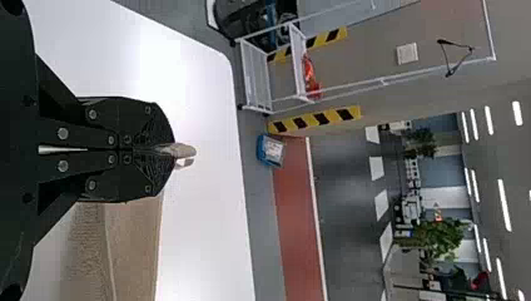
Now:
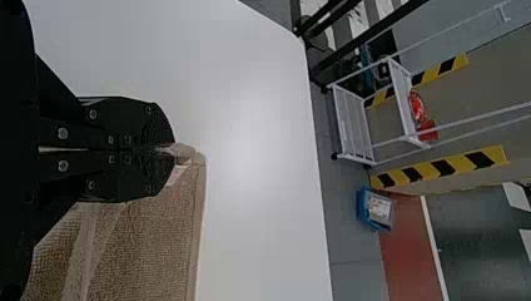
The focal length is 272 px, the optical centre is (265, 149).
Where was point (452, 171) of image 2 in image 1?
[327, 121]
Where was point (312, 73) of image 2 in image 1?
[222, 24]
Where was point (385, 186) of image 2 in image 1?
[279, 131]
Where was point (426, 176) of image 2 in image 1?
[309, 124]
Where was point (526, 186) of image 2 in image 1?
[379, 125]
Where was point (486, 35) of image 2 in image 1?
[361, 15]
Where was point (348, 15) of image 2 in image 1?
out of view
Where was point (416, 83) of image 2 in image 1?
[309, 46]
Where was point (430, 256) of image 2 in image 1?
[308, 183]
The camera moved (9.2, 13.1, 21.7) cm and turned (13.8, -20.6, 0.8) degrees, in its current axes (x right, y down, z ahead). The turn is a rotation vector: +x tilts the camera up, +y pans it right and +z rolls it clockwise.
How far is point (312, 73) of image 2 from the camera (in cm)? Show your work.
Match in image 1: (222, 24)
Lens distortion: small
Without the rotation = (222, 24) rotated by (-13.8, 20.6, -0.8) degrees = (320, 97)
Shift in y = 97 − 73 = 24 px
Pixels from centre = 97 − 149 = -52 px
Depth = (focal length × move down − pixels from centre × move ahead) / shift = (272 × 13.1 − (-52) × 21.7) / 24 = (3563.2 − (-1128.4)) / 24 = 4691.6 / 24 = 195.5 cm
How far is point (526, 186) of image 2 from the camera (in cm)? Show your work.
Match in image 1: (379, 125)
Lens distortion: small
Without the rotation = (379, 125) rotated by (-13.8, 20.6, -0.8) degrees = (524, 191)
Shift in y = 191 − 186 = 5 px, too small to triangulate
Depth ≈ 617.3 cm
